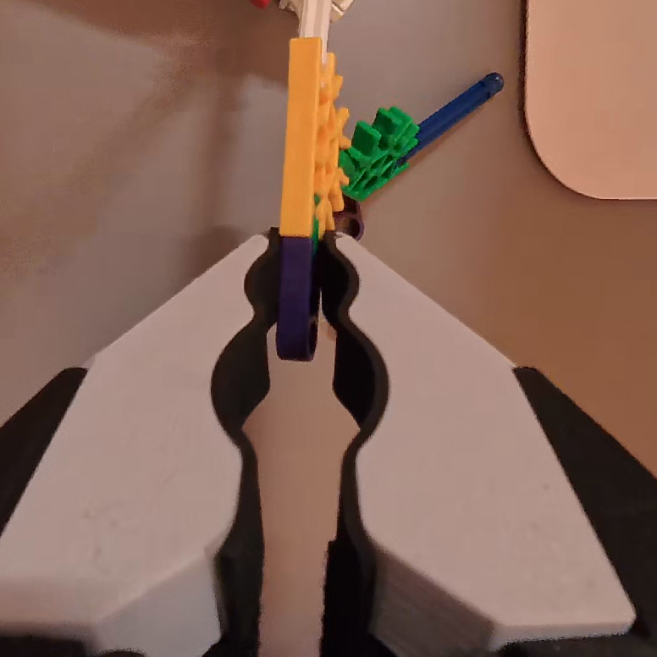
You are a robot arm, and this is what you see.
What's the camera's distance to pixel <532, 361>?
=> 0.221 metres
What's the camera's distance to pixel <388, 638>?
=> 0.077 metres
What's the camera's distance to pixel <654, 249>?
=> 0.227 metres
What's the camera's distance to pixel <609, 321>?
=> 0.227 metres
